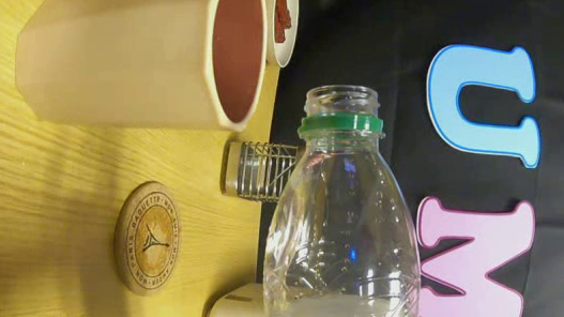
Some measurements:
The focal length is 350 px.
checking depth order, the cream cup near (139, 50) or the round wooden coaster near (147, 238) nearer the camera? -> the cream cup
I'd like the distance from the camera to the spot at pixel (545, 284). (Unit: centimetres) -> 60.0 centimetres
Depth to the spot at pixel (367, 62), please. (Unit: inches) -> 30.5 inches
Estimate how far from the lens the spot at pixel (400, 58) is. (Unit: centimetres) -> 76.6 centimetres
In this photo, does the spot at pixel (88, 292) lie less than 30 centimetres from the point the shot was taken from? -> yep
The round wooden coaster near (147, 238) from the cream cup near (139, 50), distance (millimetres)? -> 193 millimetres
